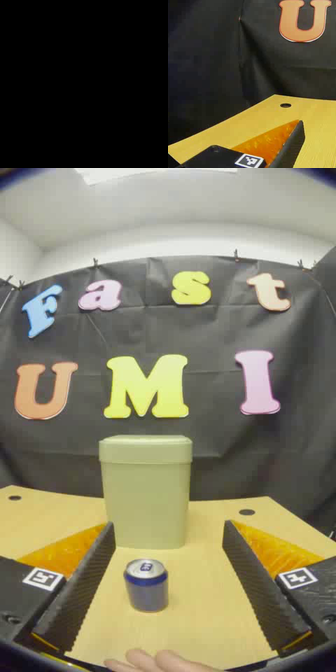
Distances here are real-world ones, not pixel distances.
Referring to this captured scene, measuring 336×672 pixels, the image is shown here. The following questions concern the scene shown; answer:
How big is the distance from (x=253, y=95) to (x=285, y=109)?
1.238ft

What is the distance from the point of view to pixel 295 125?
14.5cm

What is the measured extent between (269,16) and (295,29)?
20.4cm

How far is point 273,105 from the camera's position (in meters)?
0.76

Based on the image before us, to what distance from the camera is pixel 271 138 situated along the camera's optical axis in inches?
5.03

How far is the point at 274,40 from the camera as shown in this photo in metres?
0.90

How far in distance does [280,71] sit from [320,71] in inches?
9.24

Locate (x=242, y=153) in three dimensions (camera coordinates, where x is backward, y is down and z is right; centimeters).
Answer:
(-9.8, 5.0, -1.2)

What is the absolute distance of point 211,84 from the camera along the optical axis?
0.94 m

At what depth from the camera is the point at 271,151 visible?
0.362ft

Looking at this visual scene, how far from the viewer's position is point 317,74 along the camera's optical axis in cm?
80.2

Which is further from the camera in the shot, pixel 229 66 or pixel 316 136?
pixel 229 66

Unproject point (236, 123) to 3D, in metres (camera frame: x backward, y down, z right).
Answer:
(-0.612, 0.167, -0.073)

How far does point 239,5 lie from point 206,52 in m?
0.40

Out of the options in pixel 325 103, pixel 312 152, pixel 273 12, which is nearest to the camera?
pixel 312 152

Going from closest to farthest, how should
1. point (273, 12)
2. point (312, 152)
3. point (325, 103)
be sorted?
point (312, 152), point (325, 103), point (273, 12)

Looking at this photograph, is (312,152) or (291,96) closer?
(312,152)

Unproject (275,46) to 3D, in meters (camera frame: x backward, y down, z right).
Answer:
(-0.902, -0.243, 0.129)

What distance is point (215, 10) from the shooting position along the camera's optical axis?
86.6 cm

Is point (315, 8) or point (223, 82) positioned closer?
point (315, 8)

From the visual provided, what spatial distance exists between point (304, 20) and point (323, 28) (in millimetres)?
118

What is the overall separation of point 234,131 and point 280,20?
0.71 meters

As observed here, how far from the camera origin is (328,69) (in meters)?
0.77
